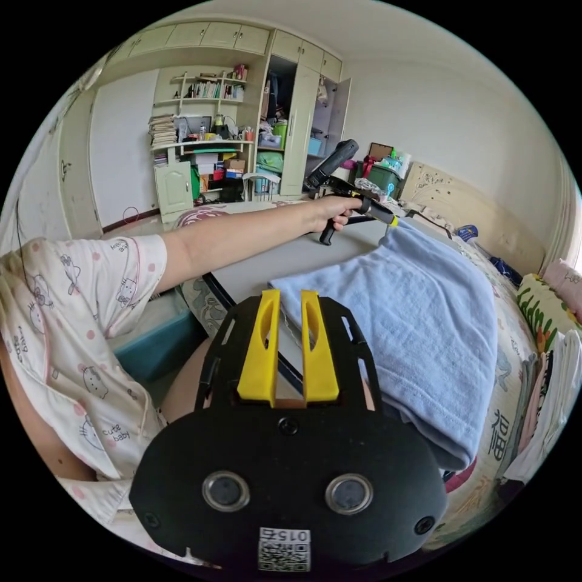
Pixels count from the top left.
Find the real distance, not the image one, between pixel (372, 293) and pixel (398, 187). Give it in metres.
2.68
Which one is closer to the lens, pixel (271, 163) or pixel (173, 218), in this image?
pixel (173, 218)
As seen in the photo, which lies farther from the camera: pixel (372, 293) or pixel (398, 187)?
pixel (398, 187)
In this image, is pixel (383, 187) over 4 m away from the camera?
No
